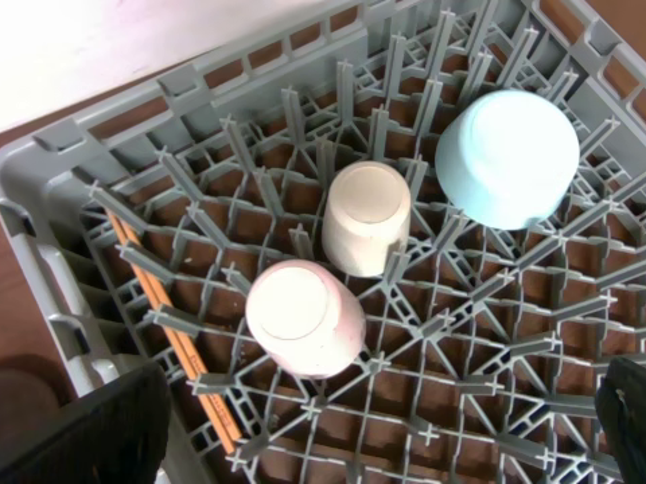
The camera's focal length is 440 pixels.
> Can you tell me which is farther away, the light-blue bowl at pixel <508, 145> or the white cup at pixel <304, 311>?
light-blue bowl
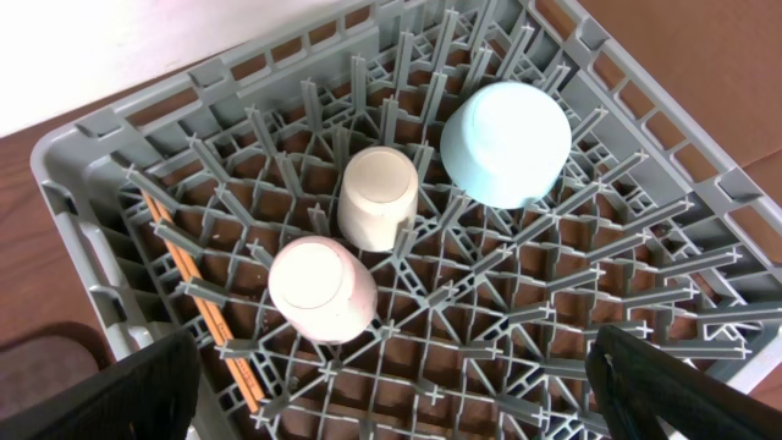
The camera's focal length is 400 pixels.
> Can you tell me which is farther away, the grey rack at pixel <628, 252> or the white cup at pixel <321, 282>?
grey rack
